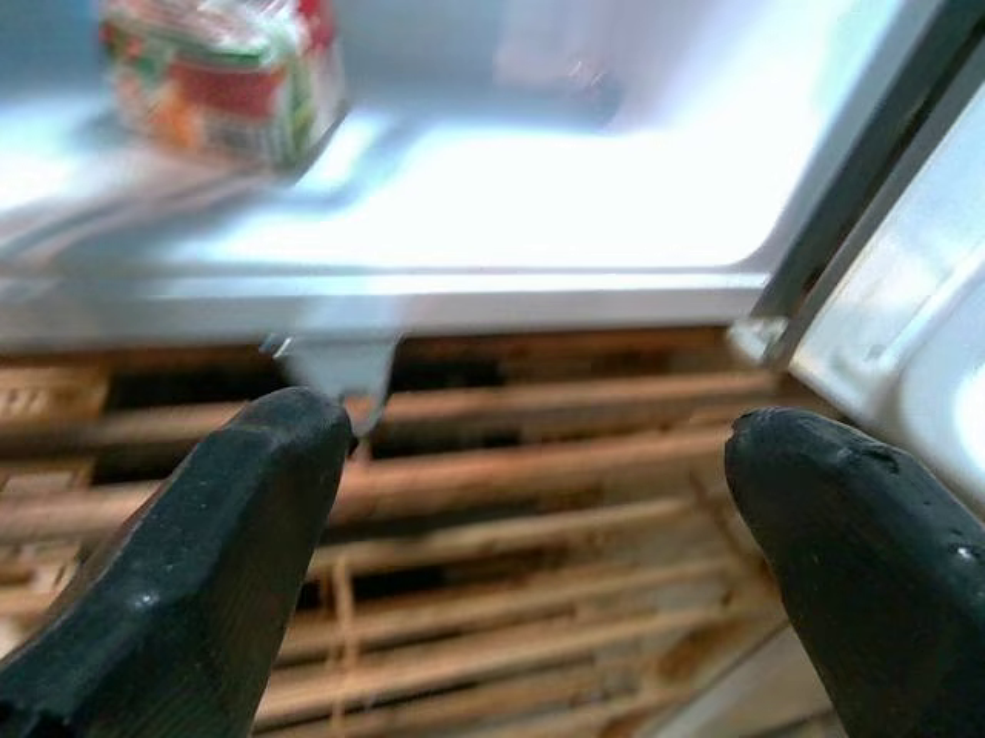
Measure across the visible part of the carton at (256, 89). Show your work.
True size ≈ 9.6 cm
Endpoints: (114, 89), (343, 89)
Size in the image = 343 - 114 = 229 px
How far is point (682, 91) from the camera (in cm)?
29.6
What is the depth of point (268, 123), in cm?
23.9
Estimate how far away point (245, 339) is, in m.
0.211
